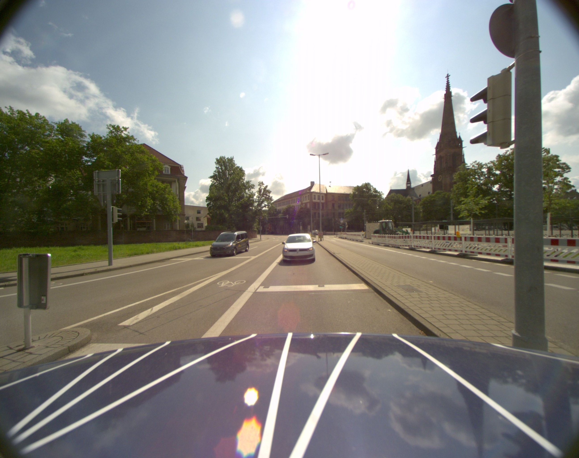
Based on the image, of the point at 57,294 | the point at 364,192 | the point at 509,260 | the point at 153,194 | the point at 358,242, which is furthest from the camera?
the point at 364,192

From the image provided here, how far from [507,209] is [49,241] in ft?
296

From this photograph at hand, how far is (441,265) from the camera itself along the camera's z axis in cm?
914

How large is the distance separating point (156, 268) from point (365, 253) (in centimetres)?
1274

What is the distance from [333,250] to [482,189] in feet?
205

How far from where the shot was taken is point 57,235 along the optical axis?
98.8ft

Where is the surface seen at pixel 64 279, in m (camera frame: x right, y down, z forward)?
(-9.41, 2.00, 8.46)

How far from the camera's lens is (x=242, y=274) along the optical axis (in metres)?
8.59

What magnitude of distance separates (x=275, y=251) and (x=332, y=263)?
7970mm

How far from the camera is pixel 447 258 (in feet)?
38.0

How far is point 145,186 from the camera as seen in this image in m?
31.7

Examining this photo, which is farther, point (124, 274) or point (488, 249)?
point (488, 249)

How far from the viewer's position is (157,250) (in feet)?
59.2

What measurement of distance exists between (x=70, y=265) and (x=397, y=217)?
8747 centimetres

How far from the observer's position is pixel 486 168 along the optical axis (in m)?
56.2

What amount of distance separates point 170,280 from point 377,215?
266 ft

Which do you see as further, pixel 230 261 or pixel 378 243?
pixel 378 243

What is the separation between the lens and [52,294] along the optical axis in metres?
6.39

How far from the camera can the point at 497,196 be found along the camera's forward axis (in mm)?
49234

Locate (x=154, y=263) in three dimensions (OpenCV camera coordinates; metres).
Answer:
(-8.48, 2.01, 12.68)

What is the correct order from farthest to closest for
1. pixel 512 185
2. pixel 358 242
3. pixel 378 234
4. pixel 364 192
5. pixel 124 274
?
pixel 364 192
pixel 512 185
pixel 358 242
pixel 378 234
pixel 124 274

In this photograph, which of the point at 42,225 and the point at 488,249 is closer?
the point at 488,249

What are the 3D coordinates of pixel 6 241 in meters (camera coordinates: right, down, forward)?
(-39.16, 1.44, 28.00)
